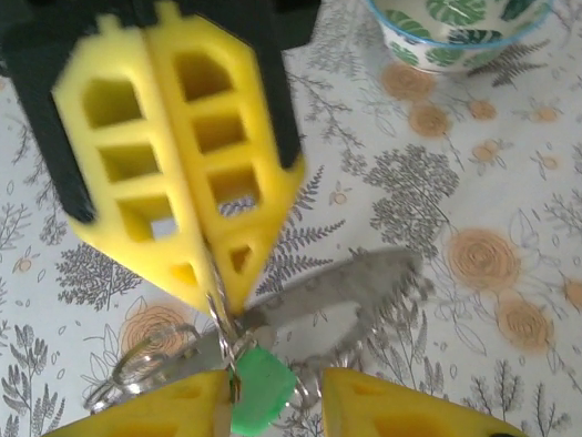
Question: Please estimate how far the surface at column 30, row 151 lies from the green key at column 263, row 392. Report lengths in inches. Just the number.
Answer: 11.2

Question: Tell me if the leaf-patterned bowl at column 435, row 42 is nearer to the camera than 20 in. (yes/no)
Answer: yes

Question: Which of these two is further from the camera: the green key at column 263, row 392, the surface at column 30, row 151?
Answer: surface at column 30, row 151

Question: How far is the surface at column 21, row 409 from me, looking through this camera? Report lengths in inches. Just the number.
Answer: 8.7

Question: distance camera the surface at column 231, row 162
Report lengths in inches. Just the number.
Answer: 3.5

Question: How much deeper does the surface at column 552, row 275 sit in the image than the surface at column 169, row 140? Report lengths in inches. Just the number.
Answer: 6.7

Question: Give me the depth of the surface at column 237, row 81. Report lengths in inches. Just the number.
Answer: 3.4

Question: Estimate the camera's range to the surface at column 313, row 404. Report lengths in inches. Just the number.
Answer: 8.7

